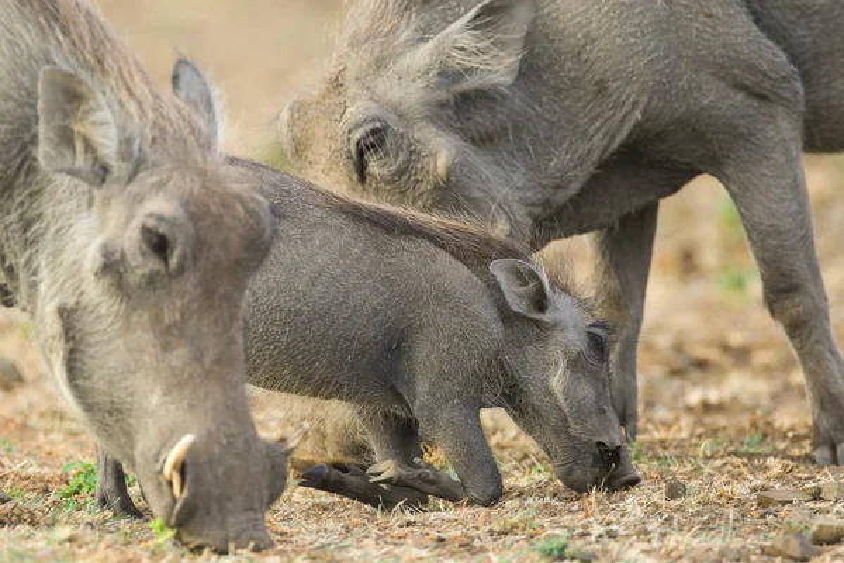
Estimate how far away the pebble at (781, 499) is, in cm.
910.9
